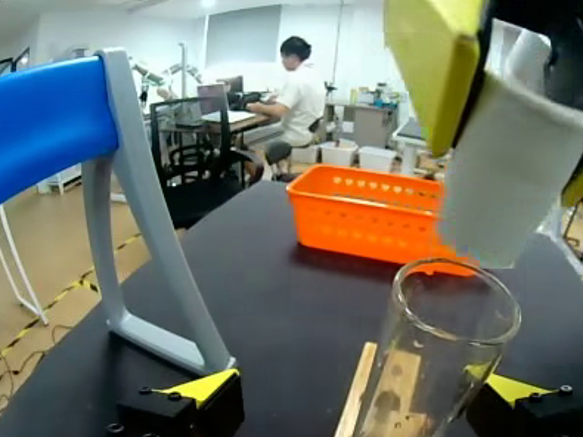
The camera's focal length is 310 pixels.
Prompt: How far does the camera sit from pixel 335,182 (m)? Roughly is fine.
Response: about 0.54 m

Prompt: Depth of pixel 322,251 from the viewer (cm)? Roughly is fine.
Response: about 45 cm

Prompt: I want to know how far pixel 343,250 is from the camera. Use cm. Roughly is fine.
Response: about 45 cm

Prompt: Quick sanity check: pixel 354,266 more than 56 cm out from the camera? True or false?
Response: false

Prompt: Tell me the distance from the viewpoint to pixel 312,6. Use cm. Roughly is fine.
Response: about 458 cm

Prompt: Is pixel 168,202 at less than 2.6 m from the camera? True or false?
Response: true

